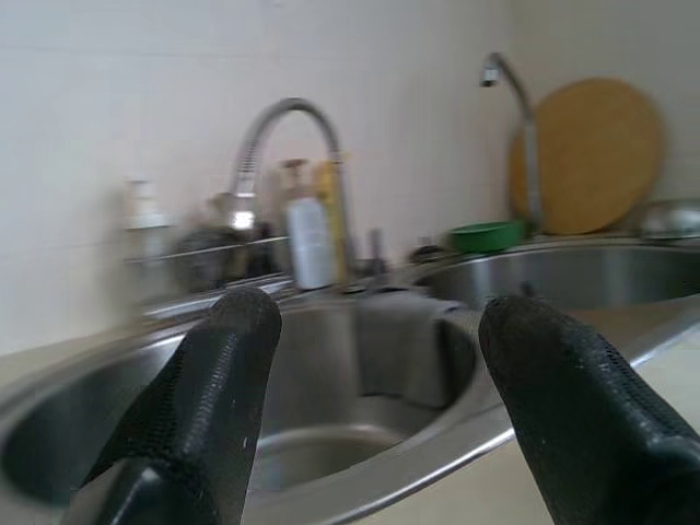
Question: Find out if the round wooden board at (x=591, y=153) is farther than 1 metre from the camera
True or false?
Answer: false

